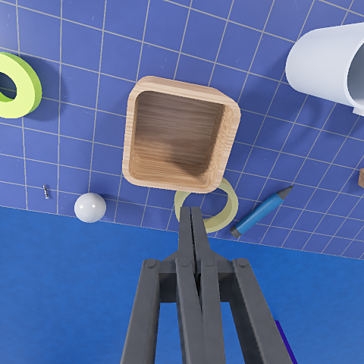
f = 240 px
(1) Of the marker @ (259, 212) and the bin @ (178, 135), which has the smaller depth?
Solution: The bin
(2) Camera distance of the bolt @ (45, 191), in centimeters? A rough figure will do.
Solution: 34cm
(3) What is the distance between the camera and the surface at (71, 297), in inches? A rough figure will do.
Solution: 59in
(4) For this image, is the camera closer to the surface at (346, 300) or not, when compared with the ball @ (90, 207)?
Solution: Nope
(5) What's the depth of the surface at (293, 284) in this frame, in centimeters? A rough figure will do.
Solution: 162cm
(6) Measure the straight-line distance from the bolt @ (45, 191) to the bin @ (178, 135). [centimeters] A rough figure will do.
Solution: 21cm
